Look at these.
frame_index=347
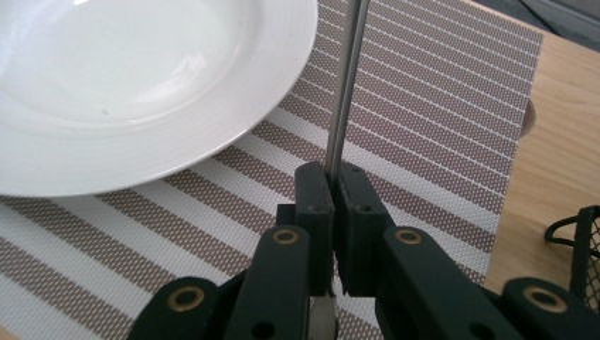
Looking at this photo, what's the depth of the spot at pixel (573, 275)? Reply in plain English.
About 0.126 meters from the camera.
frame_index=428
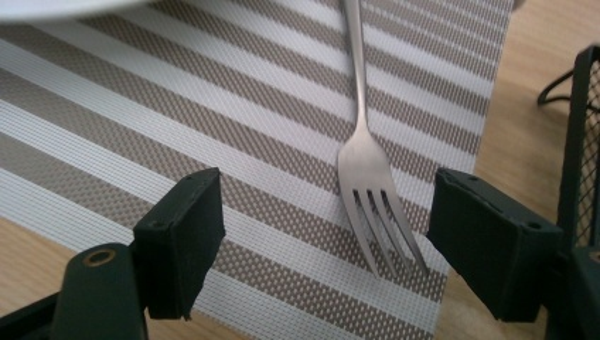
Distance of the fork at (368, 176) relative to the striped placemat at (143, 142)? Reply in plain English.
Estimated: 0.094 meters.
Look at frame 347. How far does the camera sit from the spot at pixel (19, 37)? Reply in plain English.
Depth: 0.169 meters.
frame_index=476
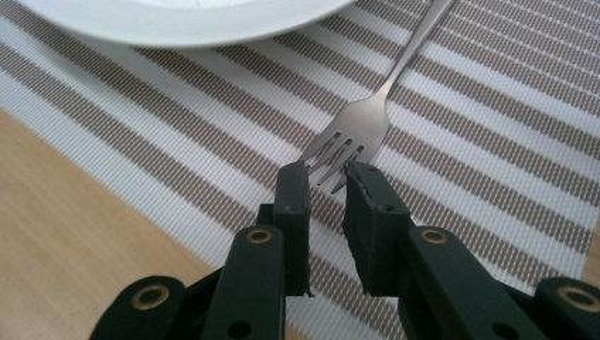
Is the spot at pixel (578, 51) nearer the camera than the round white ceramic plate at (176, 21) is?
no
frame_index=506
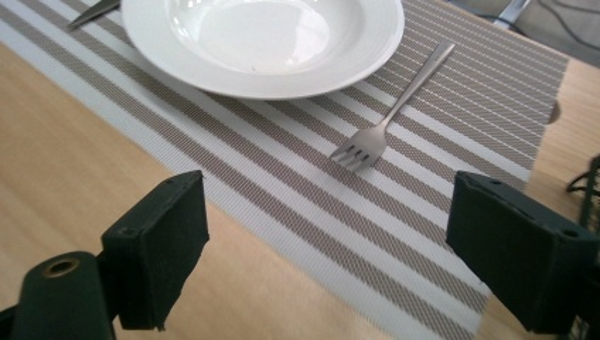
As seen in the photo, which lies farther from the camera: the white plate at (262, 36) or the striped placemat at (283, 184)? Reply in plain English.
Farther: the white plate
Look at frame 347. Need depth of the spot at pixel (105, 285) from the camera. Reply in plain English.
About 0.134 meters from the camera.
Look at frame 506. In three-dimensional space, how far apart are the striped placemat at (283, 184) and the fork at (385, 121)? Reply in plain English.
Best guess: 0.089 meters.
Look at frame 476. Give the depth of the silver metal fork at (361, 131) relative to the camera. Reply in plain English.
Approximately 0.129 meters.
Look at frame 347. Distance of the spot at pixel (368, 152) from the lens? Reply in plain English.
That's 0.170 meters.
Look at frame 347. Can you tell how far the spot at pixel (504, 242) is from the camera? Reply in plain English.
The depth is 0.157 meters.
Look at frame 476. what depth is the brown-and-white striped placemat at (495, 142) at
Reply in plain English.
It's about 0.138 meters away.
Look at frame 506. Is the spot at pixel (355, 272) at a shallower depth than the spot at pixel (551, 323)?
no
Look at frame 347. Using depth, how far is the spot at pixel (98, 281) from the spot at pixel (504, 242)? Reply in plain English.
I get 0.195 meters.
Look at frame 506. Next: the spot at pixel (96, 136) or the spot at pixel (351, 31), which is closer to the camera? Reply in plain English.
It looks like the spot at pixel (96, 136) is nearer.
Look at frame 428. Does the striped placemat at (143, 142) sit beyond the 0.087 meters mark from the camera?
yes
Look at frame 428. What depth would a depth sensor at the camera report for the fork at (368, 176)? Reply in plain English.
Roughly 0.131 meters.
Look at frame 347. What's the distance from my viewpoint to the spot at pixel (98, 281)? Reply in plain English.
Maybe 0.134 meters.
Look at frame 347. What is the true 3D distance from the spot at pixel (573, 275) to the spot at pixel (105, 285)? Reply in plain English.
They're about 0.198 meters apart.
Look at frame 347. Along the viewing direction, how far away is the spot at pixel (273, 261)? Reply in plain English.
Roughly 0.064 meters from the viewpoint.
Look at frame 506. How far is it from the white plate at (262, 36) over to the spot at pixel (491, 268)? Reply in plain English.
I get 0.236 meters.
